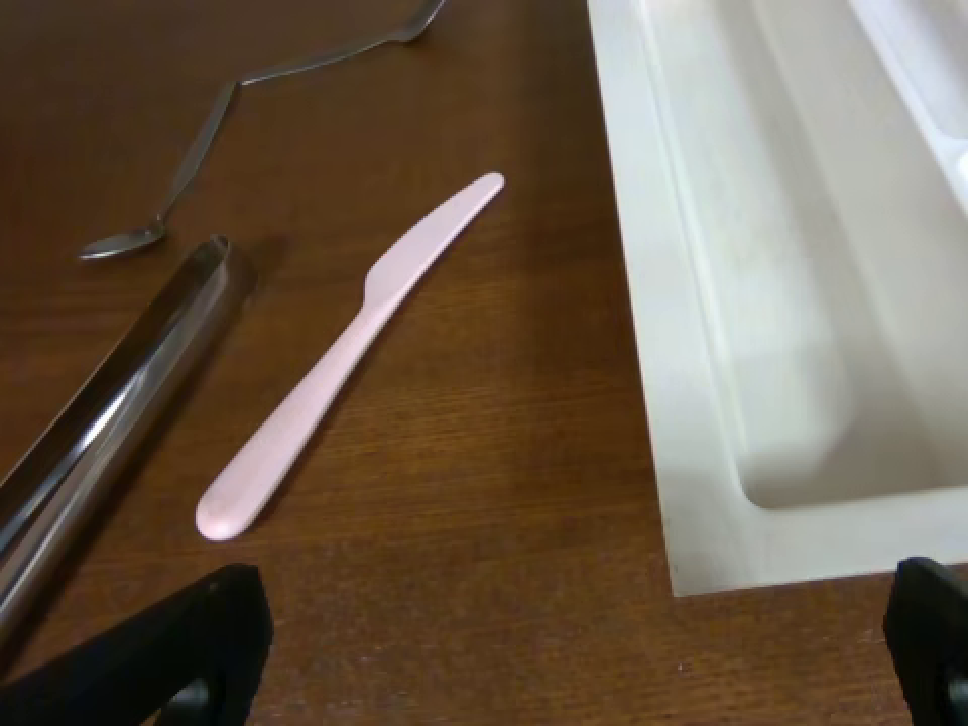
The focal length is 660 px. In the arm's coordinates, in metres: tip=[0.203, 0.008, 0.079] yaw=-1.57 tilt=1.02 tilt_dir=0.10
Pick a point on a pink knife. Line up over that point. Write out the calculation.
Pink knife: at (247, 482)
Spot straight below the gripper: (634, 677)
Gap right in the picture ~ -0.128 m
Gap up in the picture ~ 0.059 m
Picture right, in the arm's axes = (cos(yaw), sin(yaw)) = (cos(-1.57), sin(-1.57)) = (0.001, -1.000)
Picture up, in the arm's axes = (-sin(yaw), cos(yaw)) = (1.000, 0.001)
Move = gap right * picture right + gap up * picture up = -0.128 * (0.001, -1.000) + 0.059 * (1.000, 0.001) = (0.059, 0.128) m
Target = tip + move = (0.203, 0.008) + (0.059, 0.128) = (0.262, 0.136) m
Distance to move = sqrt(0.059**2 + 0.128**2) = 0.141 m
Lined up before the move (within 0.02 m)? 0.141 >= 0.02, so no
